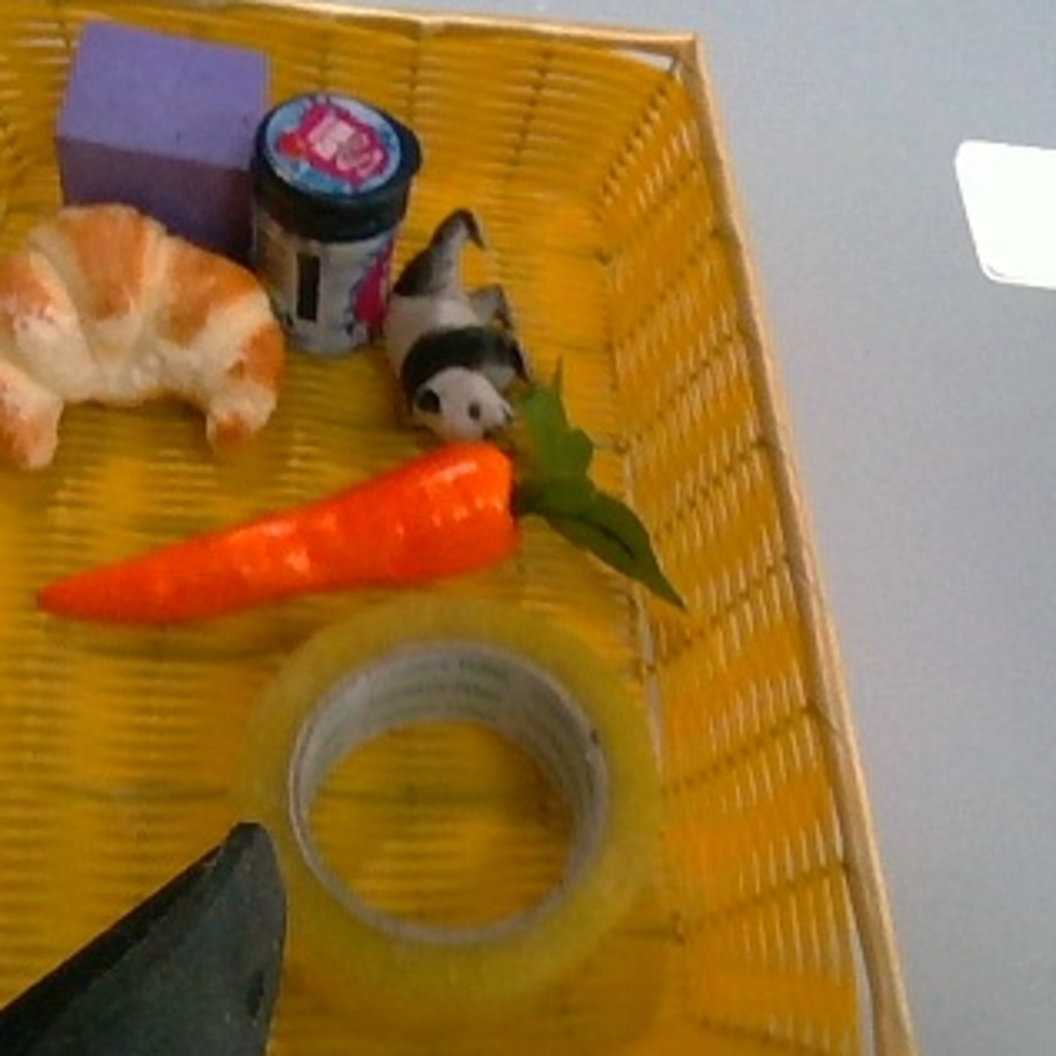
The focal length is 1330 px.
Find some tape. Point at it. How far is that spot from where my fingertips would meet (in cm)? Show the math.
Where the fingertips would meet: pixel (796, 884), depth: about 10.2 cm
Tape: pixel (421, 661), depth: about 36.2 cm
Ahead = object depth - fingertip depth = 36.2 - 10.2 = 26.0 cm
Right of the fingertips: about -7.9 cm
Down from the fingertips: about -0.6 cm
Distance = sqrt(ahead^2 + right^2 + down^2) = sqrt(26.0^2 + (-7.9)^2 + (-0.6)^2) = 27.2 cm
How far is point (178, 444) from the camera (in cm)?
42.4
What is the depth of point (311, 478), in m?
0.429
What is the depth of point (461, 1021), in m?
0.316
